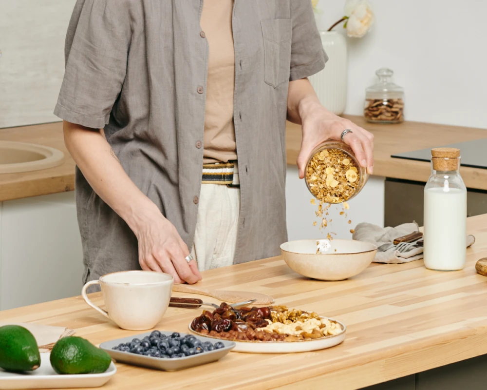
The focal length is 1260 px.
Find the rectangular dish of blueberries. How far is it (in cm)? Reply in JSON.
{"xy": [167, 350], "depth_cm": 191.6}
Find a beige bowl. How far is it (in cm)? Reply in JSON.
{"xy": [330, 260], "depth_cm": 236.5}
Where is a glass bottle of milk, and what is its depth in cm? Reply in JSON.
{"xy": [444, 213], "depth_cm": 245.7}
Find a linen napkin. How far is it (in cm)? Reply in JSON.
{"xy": [388, 243], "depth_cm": 260.1}
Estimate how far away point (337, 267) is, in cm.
237.0
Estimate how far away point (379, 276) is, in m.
2.431
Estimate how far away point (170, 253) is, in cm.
240.3
